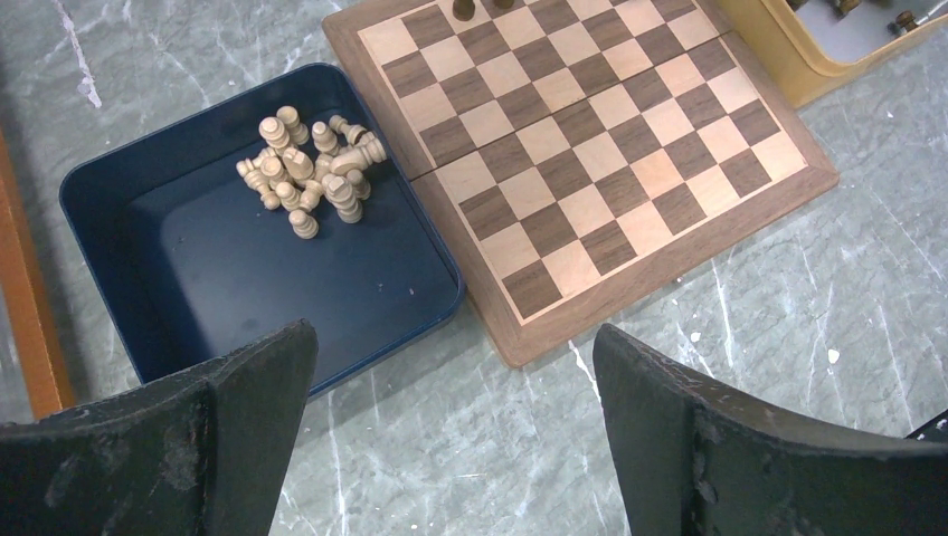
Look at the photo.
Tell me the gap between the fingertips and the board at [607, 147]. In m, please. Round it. The board at [607, 147] is 0.25 meters away.
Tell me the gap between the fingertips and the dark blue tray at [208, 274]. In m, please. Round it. The dark blue tray at [208, 274] is 0.25 meters away.
